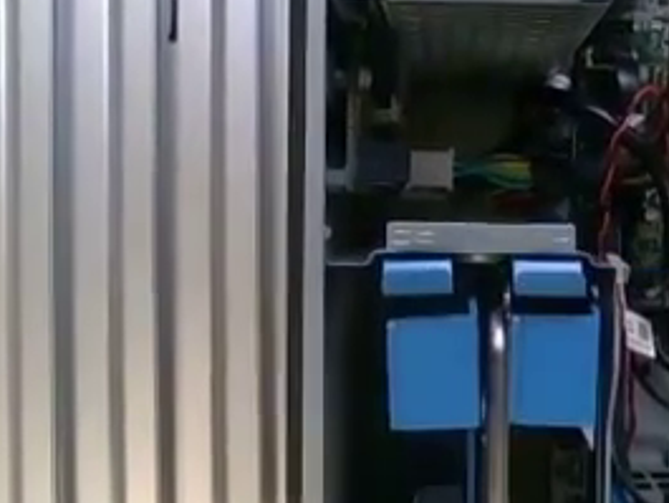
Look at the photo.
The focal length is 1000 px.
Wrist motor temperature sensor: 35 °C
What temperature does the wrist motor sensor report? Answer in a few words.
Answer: 35 °C
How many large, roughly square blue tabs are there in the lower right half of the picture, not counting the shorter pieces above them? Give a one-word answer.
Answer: Two
Find out if the spot at x=501, y=468 is farther than 10 centimetres from the camera
Yes or no?
Answer: Yes.
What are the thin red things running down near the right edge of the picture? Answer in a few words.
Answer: Red electrical wires
Would you say the spot at x=445, y=322 sits under 30 centimetres away from the camera? Yes or no?
Answer: Yes.
60 centimetres: is the spot at x=228, y=221 farther than that from the camera? Yes or no?
Answer: No.
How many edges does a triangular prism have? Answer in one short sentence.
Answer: A triangular prism has nine edges.
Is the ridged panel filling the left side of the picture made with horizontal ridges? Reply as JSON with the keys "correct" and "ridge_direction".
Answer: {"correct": false, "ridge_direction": "vertical"}
